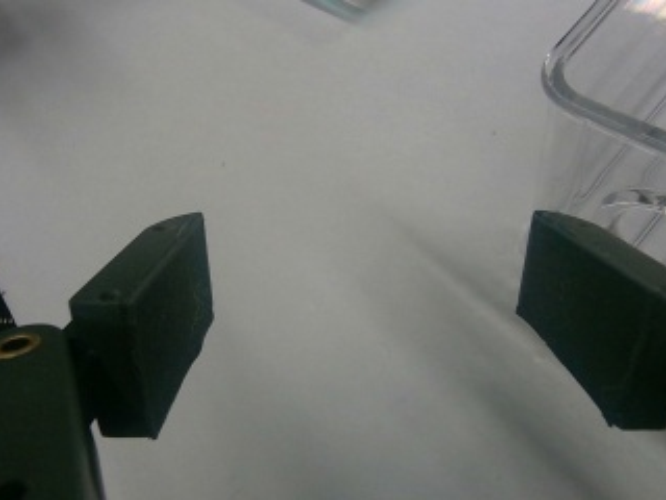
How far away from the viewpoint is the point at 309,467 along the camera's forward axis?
0.136m

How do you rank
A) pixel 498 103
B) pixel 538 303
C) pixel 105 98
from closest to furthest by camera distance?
pixel 538 303 → pixel 498 103 → pixel 105 98

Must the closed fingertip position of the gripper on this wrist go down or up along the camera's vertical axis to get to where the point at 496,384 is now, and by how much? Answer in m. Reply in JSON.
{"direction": "down", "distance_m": 0.032}

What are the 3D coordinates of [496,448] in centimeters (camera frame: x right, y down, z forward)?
(4.5, 5.4, 12.3)

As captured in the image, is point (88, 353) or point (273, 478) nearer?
point (88, 353)

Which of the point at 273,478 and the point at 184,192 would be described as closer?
the point at 273,478

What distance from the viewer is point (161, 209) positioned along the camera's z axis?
0.199 metres

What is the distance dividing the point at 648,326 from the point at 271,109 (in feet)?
0.573

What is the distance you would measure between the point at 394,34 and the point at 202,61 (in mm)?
100

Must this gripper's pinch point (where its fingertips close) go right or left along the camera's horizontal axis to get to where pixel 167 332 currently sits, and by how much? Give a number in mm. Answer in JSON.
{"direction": "left", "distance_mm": 40}

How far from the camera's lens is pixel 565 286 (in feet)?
0.261

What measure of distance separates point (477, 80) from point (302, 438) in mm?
145

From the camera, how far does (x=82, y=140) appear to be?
0.237 metres

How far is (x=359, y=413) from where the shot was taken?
138 mm

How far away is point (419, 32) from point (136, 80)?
15.2 cm

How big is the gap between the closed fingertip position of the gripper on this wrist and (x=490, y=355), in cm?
4.9

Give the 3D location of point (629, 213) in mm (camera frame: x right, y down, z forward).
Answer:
(90, -11, 136)

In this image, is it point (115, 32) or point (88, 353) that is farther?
point (115, 32)

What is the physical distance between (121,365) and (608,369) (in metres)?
0.077

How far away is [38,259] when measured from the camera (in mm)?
210

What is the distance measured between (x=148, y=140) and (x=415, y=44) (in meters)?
0.132

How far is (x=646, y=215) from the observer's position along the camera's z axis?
0.440 feet

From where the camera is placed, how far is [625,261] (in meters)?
0.069

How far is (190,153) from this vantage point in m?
0.207

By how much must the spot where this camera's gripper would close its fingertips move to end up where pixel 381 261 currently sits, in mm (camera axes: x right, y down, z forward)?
(8, -2, 44)

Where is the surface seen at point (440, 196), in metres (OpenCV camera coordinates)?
(0.038, -0.019, 0.160)

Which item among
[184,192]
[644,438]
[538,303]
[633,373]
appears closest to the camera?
[633,373]
